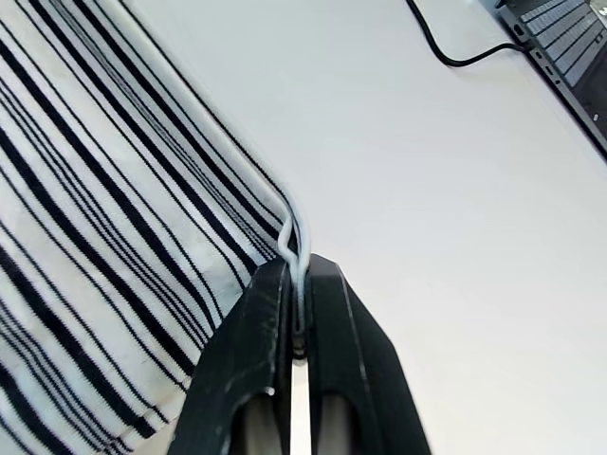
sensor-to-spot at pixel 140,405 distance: 0.095 meters
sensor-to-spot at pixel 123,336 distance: 0.098 meters
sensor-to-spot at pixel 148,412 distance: 0.096 meters
